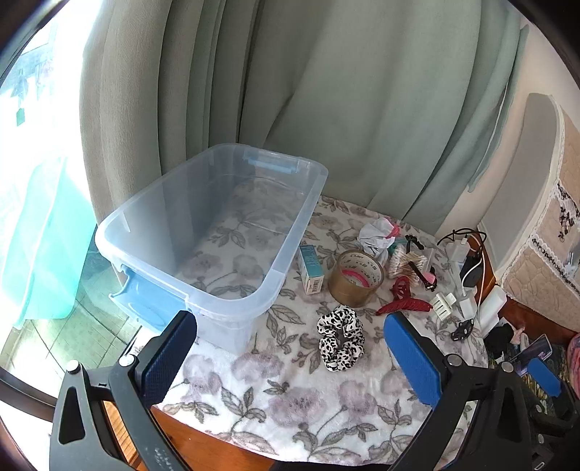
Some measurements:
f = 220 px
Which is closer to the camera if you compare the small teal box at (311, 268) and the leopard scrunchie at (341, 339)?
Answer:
the leopard scrunchie
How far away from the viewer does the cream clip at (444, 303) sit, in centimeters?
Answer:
about 34.5 cm
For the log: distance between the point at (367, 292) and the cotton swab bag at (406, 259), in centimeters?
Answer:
about 12.2 cm
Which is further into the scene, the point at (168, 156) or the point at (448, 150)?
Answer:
the point at (448, 150)
